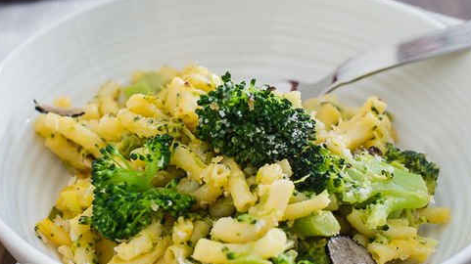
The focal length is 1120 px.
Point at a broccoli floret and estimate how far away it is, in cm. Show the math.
Pixel: (253, 123)
Edge pixels: (197, 109), (312, 139)
Size in the image = sqrt((312 - 197)**2 + (139 - 109)**2) = 119 px
Physical size ~ 4.6 cm
Depth = focal length * physical size / size in the image = 1120 * 4.6 / 119 = 43.3 cm
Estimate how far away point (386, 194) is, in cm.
43.9
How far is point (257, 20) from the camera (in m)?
0.532
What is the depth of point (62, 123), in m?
0.469
